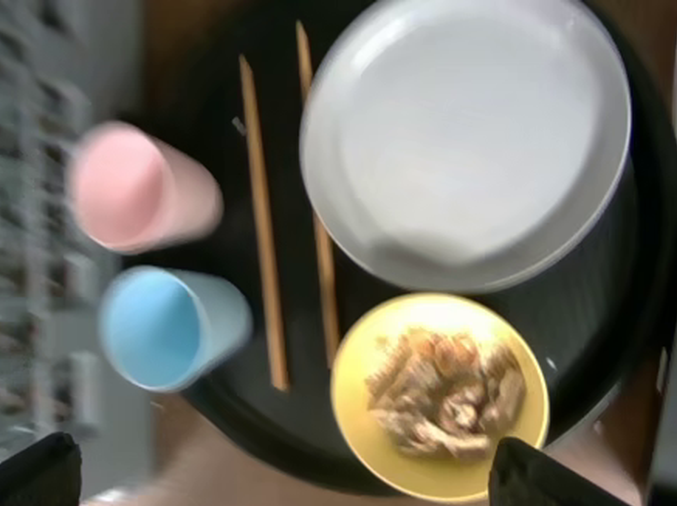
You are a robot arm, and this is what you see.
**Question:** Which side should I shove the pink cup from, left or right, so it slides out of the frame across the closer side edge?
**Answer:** Right.

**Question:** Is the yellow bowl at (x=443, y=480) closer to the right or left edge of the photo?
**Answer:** Right.

